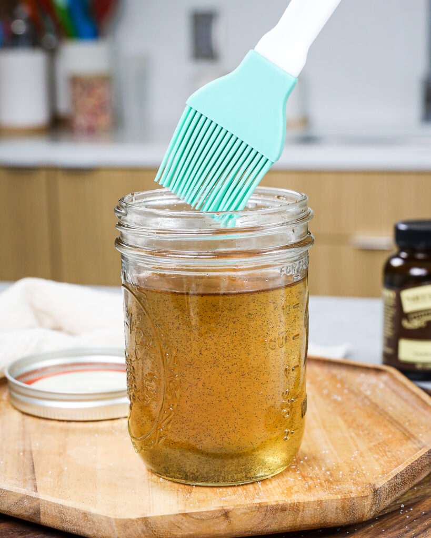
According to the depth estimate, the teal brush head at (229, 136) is four hundred eighty millimetres from the camera.
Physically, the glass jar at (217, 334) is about one hundred twenty-six millimetres in length.
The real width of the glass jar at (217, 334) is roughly eighty-four millimetres.
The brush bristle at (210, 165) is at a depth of four hundred eighty-five millimetres.
